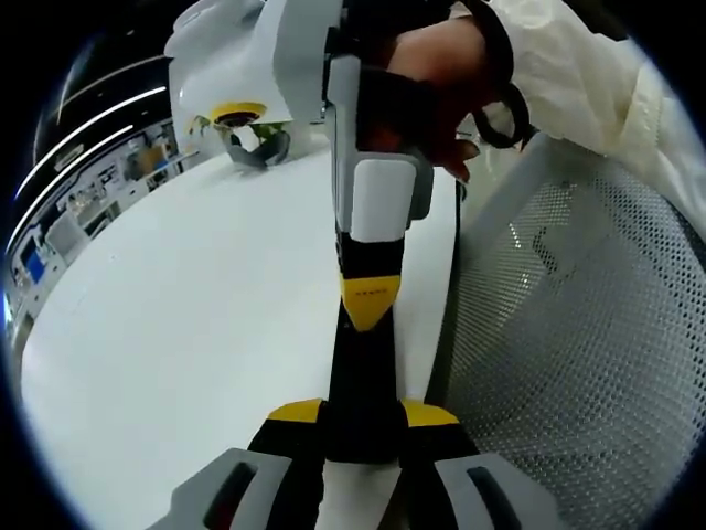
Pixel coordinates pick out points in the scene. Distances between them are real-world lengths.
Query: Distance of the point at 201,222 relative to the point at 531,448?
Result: 46.1 cm.
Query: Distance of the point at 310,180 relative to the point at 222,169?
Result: 45.0 cm.
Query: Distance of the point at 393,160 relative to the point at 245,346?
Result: 15.4 cm.
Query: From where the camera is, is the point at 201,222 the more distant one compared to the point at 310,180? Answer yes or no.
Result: No.
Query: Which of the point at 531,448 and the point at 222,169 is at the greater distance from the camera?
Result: The point at 222,169.
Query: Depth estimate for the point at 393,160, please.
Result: 6.2 cm.
